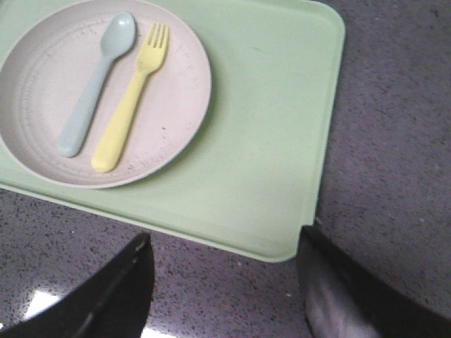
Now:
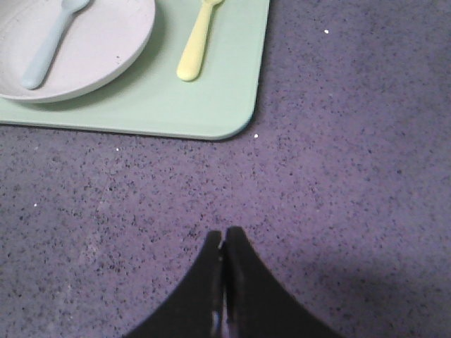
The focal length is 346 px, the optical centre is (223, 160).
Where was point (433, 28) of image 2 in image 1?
out of view
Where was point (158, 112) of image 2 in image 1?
[206, 208]
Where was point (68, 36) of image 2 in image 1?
[109, 89]
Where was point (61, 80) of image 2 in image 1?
[101, 150]
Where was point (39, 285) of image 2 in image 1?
out of view
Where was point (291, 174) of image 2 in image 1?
hidden
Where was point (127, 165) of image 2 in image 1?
[169, 271]
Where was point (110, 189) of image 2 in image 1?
hidden
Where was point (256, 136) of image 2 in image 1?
hidden
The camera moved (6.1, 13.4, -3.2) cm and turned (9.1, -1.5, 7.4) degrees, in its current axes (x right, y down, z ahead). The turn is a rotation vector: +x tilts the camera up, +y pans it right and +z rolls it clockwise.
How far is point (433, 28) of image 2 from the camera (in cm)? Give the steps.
Same point in image 1: out of view, so can't triangulate
Depth ≈ 34.1 cm
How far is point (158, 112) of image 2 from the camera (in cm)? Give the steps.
Same point in image 1: (206, 208)
Lens distortion: small
Without the rotation = (206, 208) rotated by (-9.1, 1.5, -7.4) degrees = (225, 267)
Parallax in y = 267 - 112 = 155 px
Pixels from centre = 267 - 160 = 107 px
Depth = (focal length * move down - pixels from centre * move ahead) / parallax = (346 * 13.4 - 107 * (-3.2)) / 155 = (4636.4 - (-342.4)) / 155 = 4978.8 / 155 = 32.1 cm
